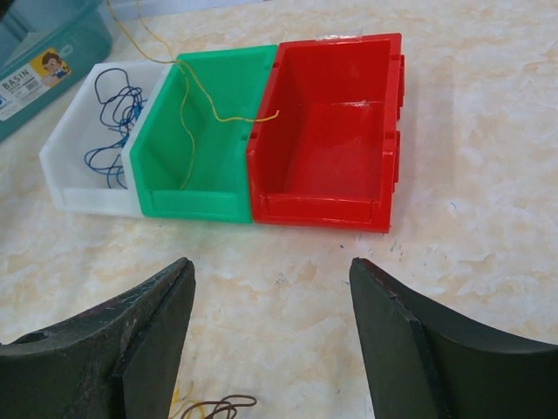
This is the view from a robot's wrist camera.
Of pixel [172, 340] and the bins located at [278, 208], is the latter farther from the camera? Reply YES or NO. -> YES.
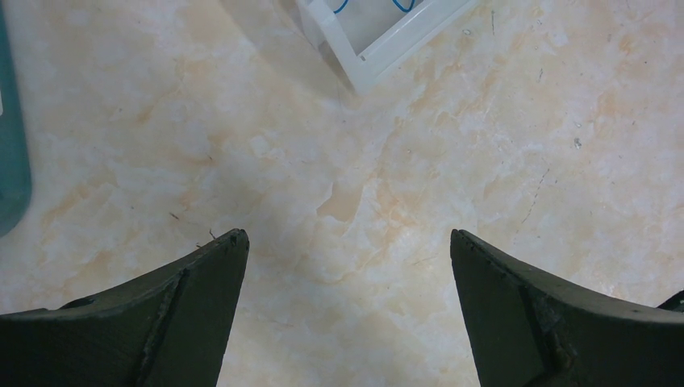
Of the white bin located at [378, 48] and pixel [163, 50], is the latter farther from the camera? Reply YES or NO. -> YES.
